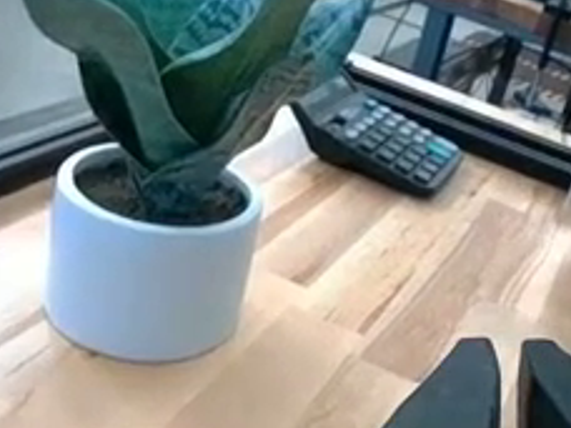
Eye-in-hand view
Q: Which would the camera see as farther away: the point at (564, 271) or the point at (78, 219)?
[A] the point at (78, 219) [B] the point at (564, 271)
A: [B] the point at (564, 271)
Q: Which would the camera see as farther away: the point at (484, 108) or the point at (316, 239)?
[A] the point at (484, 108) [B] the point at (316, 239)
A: [A] the point at (484, 108)
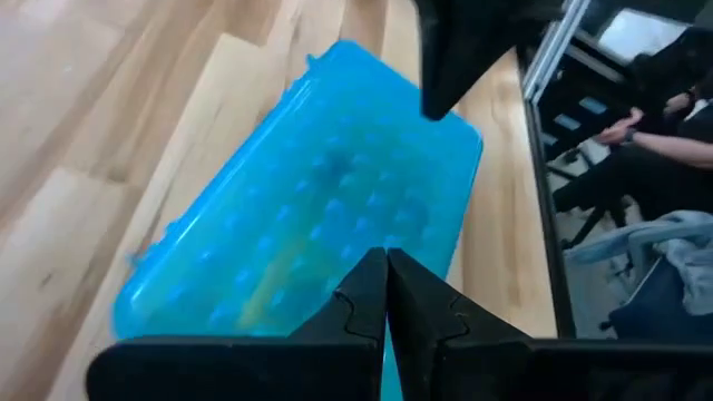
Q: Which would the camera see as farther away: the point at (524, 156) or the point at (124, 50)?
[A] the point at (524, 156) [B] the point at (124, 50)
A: [A] the point at (524, 156)
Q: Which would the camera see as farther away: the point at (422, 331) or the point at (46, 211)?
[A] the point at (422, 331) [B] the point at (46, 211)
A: [B] the point at (46, 211)
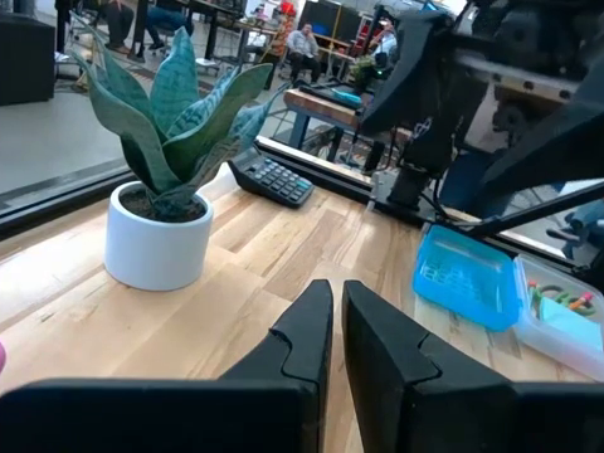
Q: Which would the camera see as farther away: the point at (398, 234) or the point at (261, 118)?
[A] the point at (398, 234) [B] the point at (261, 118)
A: [A] the point at (398, 234)
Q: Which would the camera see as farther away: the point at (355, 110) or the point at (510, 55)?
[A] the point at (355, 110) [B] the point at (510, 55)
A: [A] the point at (355, 110)
